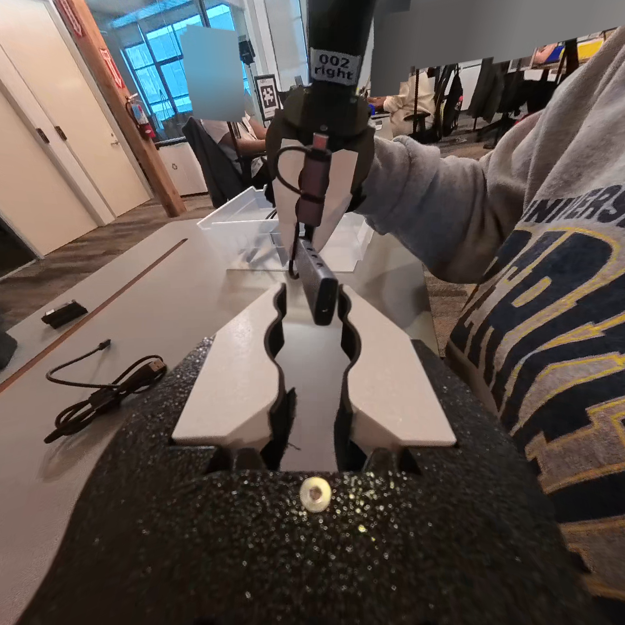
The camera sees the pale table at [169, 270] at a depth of 58.3 centimeters.
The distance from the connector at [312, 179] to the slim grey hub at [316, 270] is 7.4 centimeters.
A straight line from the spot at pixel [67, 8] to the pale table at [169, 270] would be 368.4 centimeters long.
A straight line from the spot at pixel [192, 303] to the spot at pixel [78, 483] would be 27.7 centimeters long.
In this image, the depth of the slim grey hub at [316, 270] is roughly 12.5 centimeters.
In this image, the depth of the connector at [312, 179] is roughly 16.3 centimeters.
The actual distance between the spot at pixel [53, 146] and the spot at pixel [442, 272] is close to 491.3 centimeters.
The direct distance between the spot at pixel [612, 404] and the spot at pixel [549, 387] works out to 3.1 centimeters.
